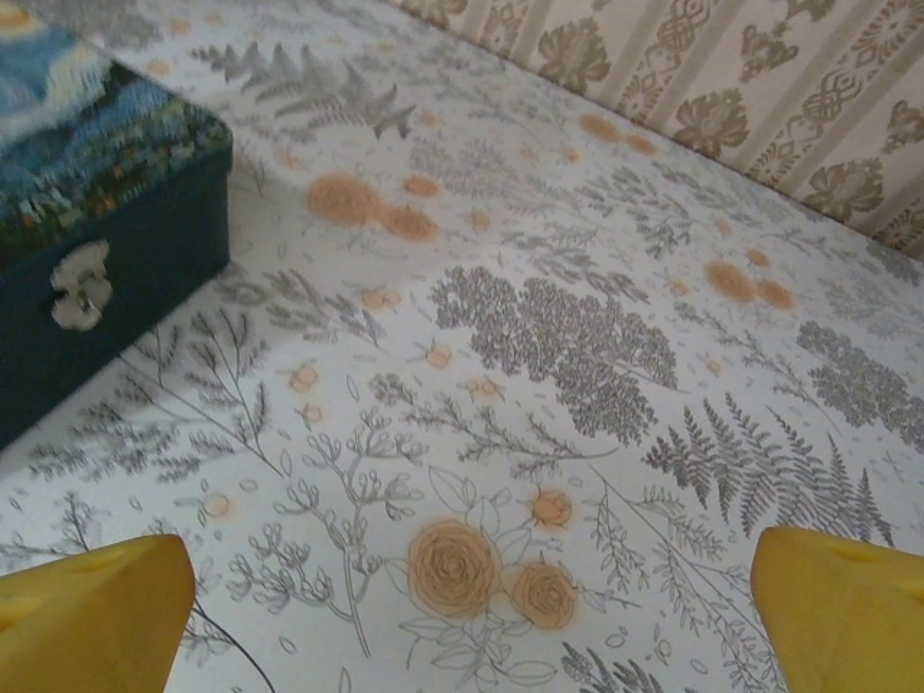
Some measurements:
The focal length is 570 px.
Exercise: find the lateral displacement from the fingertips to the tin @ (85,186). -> left: 13.2 centimeters
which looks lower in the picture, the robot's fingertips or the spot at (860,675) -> the spot at (860,675)
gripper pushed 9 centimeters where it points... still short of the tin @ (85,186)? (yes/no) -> yes
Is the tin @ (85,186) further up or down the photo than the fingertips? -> up
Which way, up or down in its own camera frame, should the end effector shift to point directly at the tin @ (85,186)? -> up
